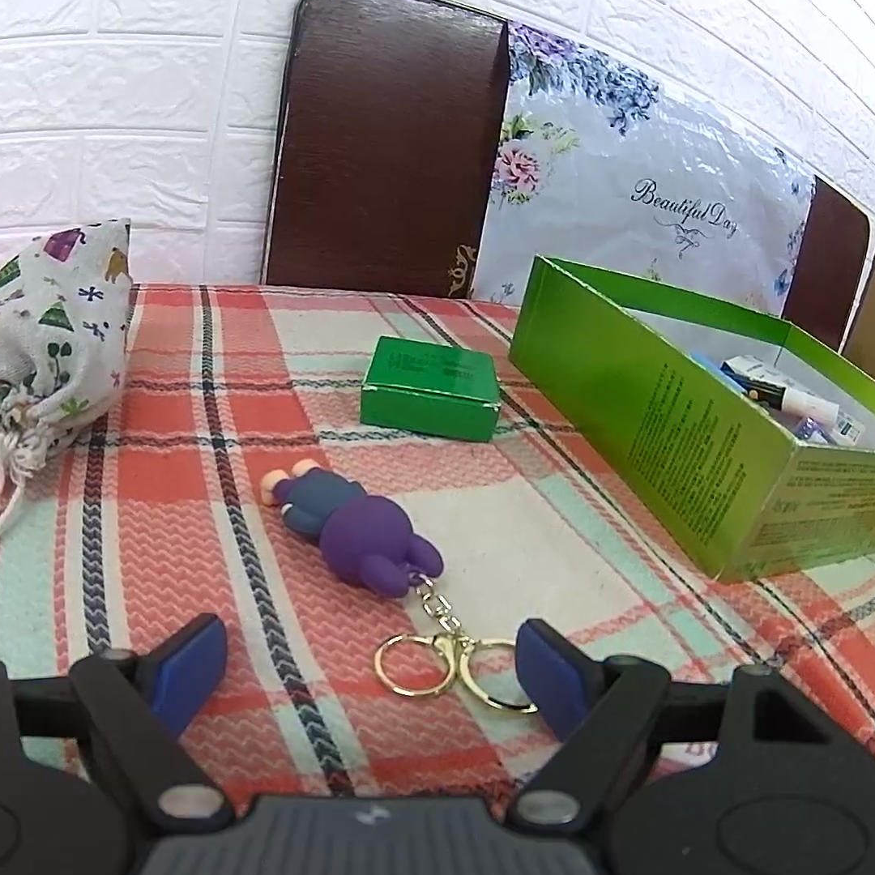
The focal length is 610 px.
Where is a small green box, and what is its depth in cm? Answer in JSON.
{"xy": [422, 387], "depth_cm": 25.3}
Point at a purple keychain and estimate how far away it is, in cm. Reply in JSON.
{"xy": [368, 540], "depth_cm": 17.1}
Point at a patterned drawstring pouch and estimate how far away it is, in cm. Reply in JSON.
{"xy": [26, 365], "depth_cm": 18.1}
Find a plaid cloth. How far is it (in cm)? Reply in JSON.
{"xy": [147, 530], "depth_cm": 18.4}
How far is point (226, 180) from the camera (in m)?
0.402
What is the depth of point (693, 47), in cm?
42.3
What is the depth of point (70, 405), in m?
0.186
